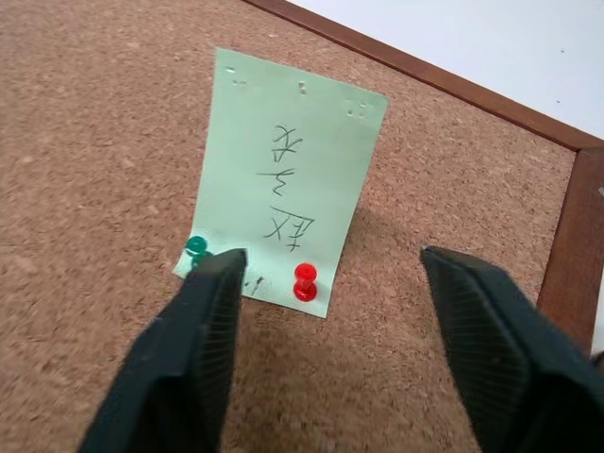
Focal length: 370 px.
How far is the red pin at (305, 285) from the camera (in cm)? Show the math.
True span ≈ 1.2 cm
Edge pixels: (305, 262), (305, 301)
Apparent span = 301 - 262 = 39 px
Depth = focal length * true span / apparent span = 370 * 1.2 / 39 = 11.4 cm
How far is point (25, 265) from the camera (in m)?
0.11
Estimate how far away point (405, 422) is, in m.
0.10
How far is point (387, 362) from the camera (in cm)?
10.9
